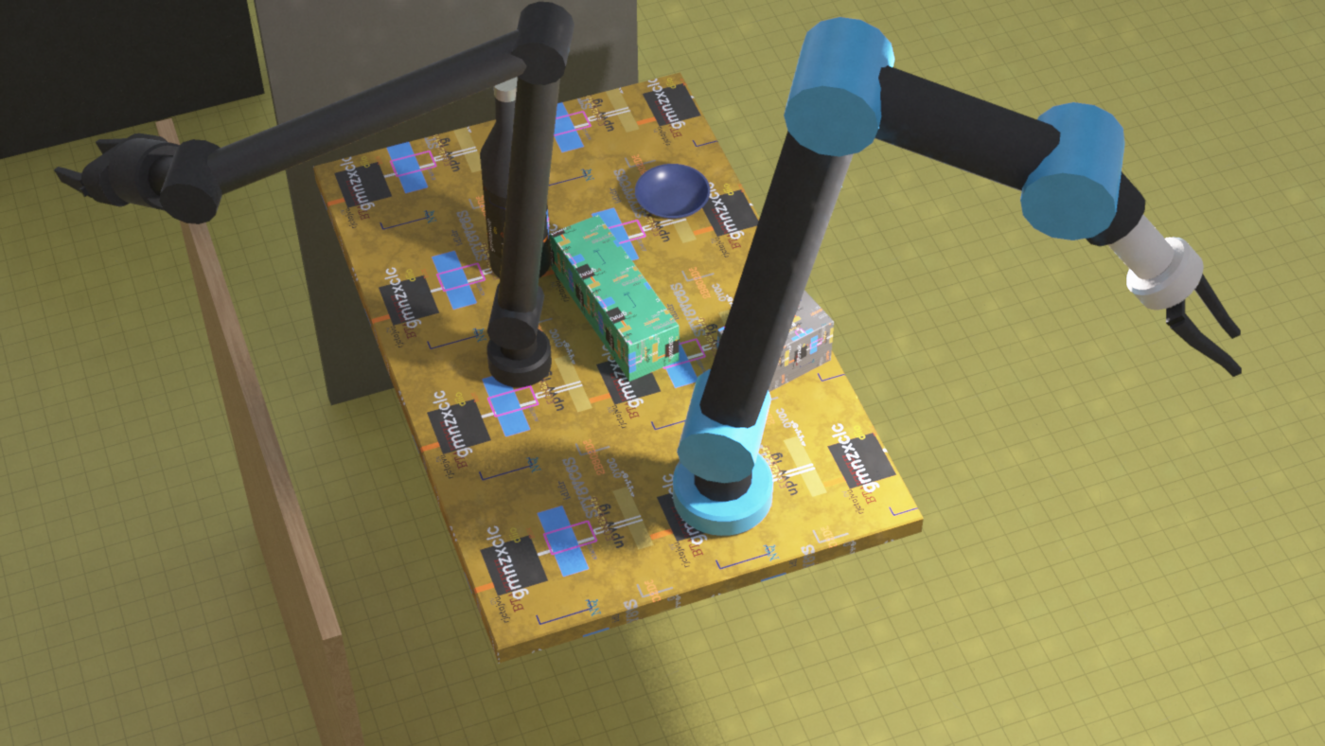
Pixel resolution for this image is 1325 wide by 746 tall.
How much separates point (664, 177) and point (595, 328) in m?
0.266

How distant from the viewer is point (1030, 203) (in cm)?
208.4

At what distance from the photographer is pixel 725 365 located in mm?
2386

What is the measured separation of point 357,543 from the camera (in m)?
3.452

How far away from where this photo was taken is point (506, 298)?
2.613 m

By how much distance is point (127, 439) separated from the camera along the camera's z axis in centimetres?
358.3

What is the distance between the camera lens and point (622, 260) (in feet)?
9.026

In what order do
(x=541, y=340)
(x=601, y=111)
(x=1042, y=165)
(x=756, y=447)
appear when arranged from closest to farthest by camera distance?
(x=1042, y=165) → (x=756, y=447) → (x=541, y=340) → (x=601, y=111)

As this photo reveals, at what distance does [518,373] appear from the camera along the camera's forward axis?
8.810 ft

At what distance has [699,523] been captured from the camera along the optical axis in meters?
2.561

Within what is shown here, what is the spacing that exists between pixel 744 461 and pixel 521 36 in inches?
20.40

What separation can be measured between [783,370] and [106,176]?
0.807 m

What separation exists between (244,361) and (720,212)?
2.161 ft

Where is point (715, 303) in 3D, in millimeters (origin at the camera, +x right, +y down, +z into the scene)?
(65, -85, 2794)

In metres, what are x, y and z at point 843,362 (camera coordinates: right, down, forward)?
(0.291, -0.017, 3.675)

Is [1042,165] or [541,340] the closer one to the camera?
[1042,165]

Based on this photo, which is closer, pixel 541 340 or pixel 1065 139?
pixel 1065 139
